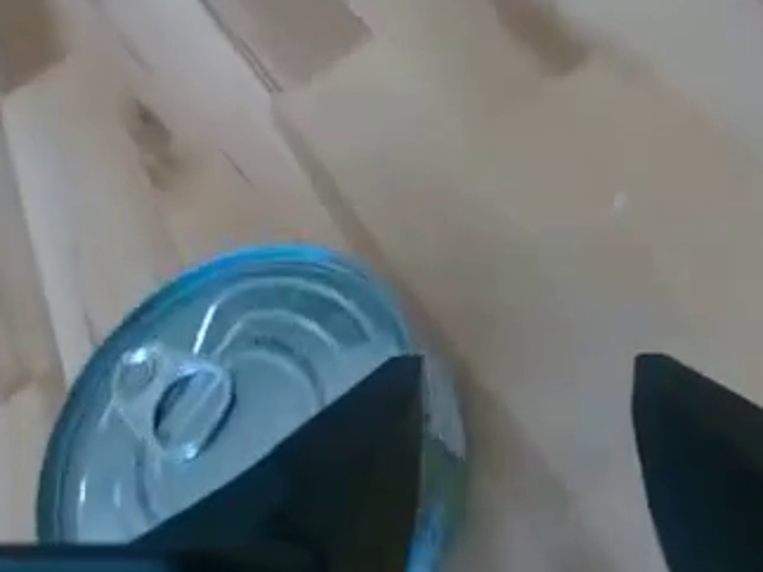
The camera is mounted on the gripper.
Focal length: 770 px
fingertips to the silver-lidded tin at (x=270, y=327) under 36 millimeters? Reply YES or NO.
NO
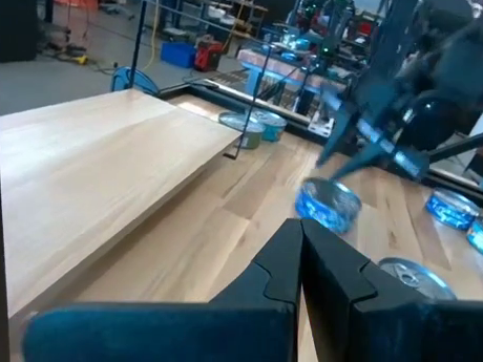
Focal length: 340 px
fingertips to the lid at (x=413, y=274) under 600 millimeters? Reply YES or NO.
YES
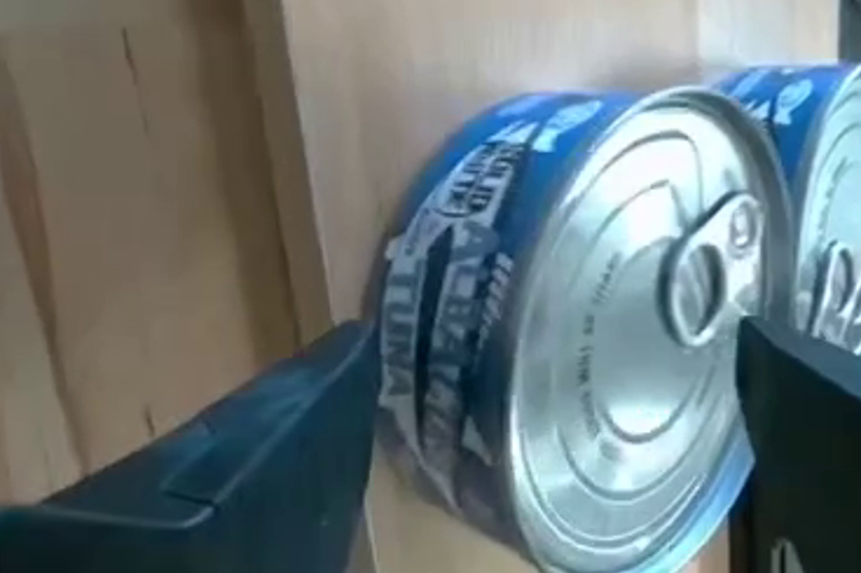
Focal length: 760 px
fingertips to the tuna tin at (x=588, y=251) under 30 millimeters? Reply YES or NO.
YES
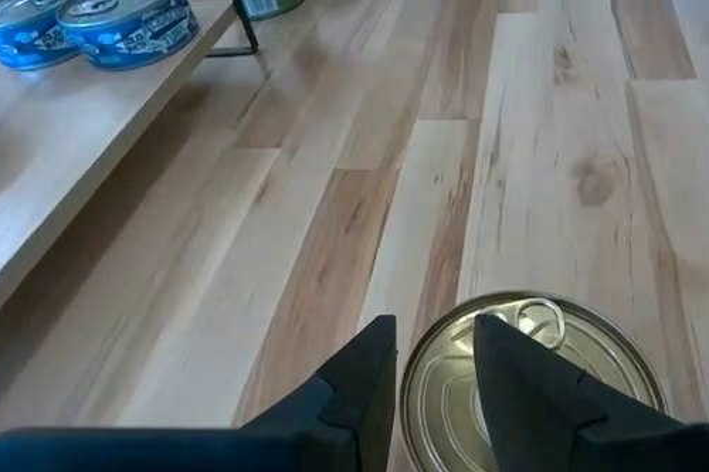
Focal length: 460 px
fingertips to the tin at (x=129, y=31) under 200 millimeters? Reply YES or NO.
NO
